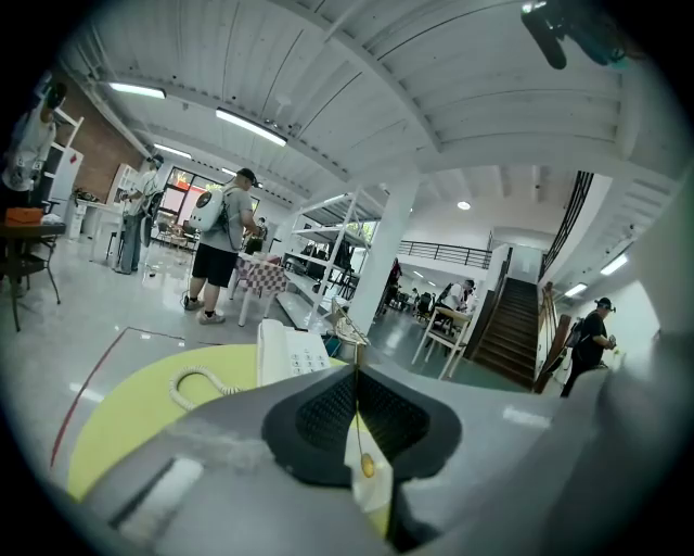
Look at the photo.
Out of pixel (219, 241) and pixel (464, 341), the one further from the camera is pixel (464, 341).
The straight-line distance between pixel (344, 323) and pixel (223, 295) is 2.04 meters.
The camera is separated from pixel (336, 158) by 2.42 meters.
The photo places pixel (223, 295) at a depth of 2.19 meters.
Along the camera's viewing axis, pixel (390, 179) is 2.11 meters out.
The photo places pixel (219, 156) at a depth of 2.67 meters.
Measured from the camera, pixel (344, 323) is 1.54 meters away.
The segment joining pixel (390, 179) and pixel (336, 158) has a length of 1.09 meters.
